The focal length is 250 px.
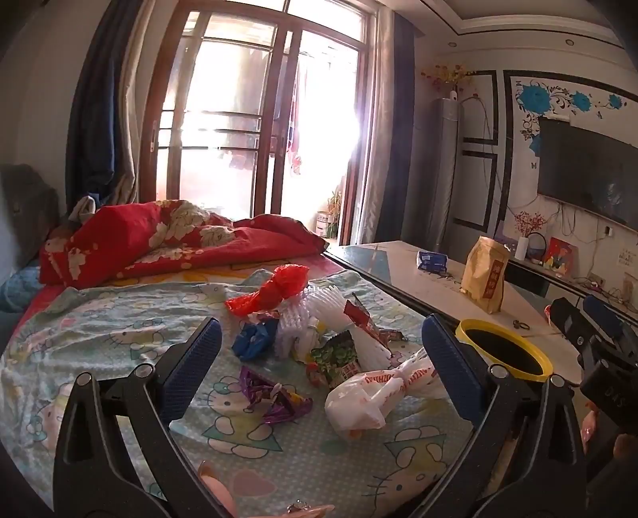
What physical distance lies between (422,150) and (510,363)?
7.264ft

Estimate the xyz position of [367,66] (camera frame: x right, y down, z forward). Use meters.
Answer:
(0.460, -1.793, 1.807)

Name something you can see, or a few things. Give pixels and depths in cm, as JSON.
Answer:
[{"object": "cartoon-print bed sheet", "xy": [120, 331], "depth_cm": 26.9}, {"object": "red floral quilt", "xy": [160, 243], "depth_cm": 57.3}, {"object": "red plastic bag", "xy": [275, 289], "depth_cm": 35.5}, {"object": "green snack packet", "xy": [339, 359], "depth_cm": 26.2}, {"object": "blue wrapper", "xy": [255, 339], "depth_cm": 28.5}, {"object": "purple wrapper", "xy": [276, 402], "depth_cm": 20.5}]

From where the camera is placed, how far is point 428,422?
0.207 m

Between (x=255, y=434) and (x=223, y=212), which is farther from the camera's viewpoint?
(x=223, y=212)

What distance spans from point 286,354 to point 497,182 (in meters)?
2.565

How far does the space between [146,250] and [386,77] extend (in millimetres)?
2155

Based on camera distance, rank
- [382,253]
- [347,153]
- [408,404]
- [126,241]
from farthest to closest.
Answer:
[347,153], [382,253], [126,241], [408,404]

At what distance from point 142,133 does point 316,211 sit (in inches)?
92.17

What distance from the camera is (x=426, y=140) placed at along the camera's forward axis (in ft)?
6.969

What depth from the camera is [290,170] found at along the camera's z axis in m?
2.530

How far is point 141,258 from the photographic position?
0.502 meters

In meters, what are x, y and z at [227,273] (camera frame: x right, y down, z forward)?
(-0.213, 0.045, 0.543)

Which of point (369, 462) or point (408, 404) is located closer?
point (369, 462)

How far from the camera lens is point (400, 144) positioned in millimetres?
1948

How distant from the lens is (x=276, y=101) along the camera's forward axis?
157.7cm

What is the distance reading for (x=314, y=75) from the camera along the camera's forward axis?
222.5 cm

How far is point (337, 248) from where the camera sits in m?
1.385
